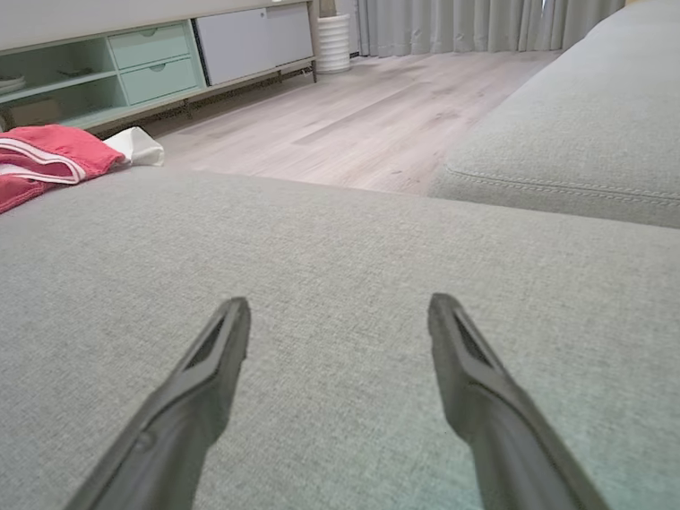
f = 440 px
**Question:** Tell me the distance between the camera and the spot at column 197, row 211.
**Answer:** It's about 12.8 inches away.

**Question:** I need to know which of the spot at column 591, row 341 and the spot at column 267, row 116 is farther from the camera.
**Answer:** Probably the spot at column 267, row 116.

**Question:** What distance is the spot at column 245, row 249 from the camera at?
**Answer:** That's 10.0 inches.

**Question:** For the spot at column 261, row 18 and the spot at column 392, row 134, how much farther from the camera is the first?
**Answer:** Approximately 28.1 inches.

**Question:** Report the depth value at the spot at column 186, row 191.
**Answer:** It's roughly 14.9 inches from the lens.

